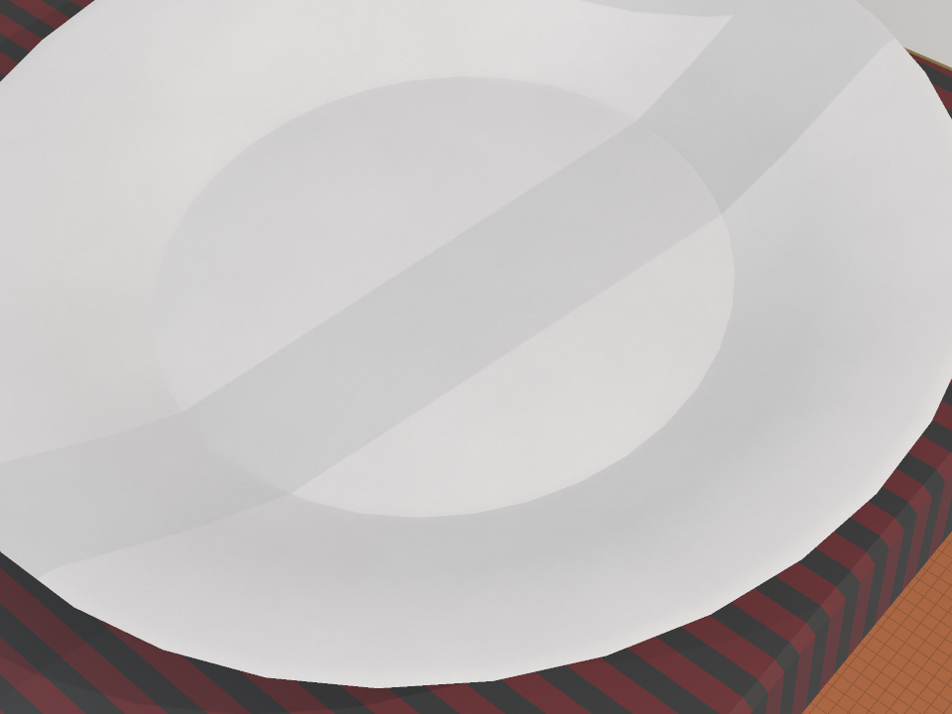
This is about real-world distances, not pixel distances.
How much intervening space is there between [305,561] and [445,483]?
30mm

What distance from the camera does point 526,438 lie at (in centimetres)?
30.4

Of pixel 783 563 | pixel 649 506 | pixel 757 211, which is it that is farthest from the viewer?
pixel 757 211

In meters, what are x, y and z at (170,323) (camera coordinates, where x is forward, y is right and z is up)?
(0.328, -0.059, 0.006)

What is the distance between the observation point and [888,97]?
0.328 meters

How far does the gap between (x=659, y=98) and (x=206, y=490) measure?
0.416 feet

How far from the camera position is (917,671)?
1000 millimetres

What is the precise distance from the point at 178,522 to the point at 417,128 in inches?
4.25

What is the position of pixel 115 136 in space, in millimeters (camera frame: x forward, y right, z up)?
(351, -74, 45)

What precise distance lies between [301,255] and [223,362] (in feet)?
0.096

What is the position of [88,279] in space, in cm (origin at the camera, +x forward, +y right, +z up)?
(33.1, -7.5, 1.5)

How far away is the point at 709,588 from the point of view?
261mm

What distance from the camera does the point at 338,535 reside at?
291 millimetres

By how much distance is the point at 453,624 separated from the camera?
0.872 feet

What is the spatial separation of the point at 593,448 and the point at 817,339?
4.4 centimetres

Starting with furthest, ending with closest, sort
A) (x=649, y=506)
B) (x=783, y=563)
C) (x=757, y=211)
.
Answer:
(x=757, y=211), (x=649, y=506), (x=783, y=563)

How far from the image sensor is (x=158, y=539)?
285mm

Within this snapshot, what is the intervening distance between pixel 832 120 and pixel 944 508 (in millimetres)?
79

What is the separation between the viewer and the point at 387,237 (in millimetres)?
338

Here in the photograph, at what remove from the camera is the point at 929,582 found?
3.402 ft

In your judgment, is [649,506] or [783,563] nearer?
[783,563]

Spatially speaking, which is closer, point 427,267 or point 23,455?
point 23,455

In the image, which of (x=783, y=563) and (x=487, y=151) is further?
(x=487, y=151)
